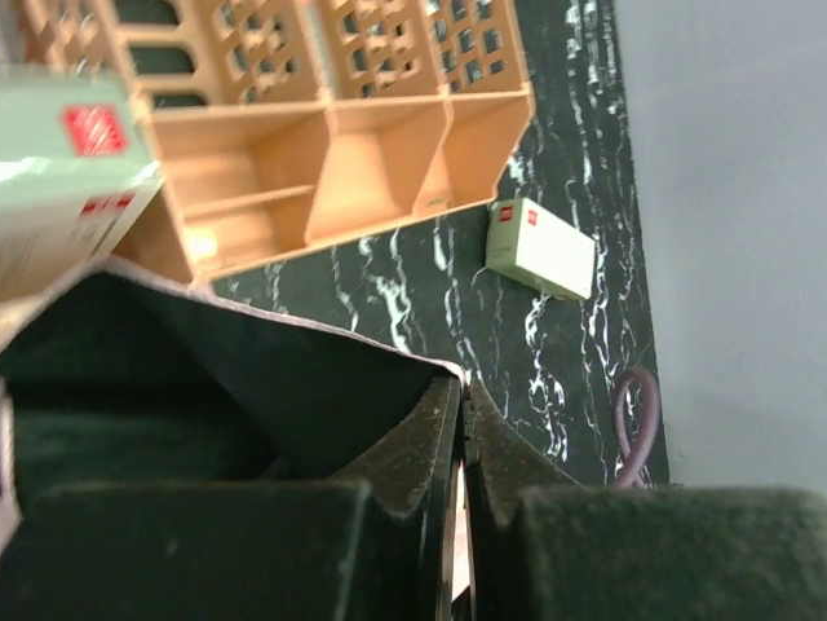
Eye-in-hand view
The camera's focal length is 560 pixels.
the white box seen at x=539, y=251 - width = 6.2 centimetres
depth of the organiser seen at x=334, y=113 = 25.1 centimetres
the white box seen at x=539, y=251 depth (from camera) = 45.6 centimetres
